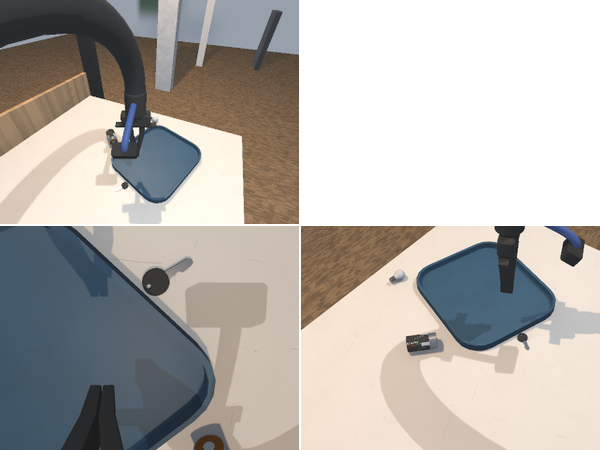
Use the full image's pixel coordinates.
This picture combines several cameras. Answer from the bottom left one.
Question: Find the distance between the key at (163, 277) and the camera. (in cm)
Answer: 21

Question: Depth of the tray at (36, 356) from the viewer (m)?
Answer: 0.23

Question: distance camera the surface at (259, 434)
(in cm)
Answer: 30

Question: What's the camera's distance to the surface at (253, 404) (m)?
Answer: 0.28

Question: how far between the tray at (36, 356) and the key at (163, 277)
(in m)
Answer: 0.13

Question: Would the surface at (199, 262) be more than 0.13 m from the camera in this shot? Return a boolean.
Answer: true

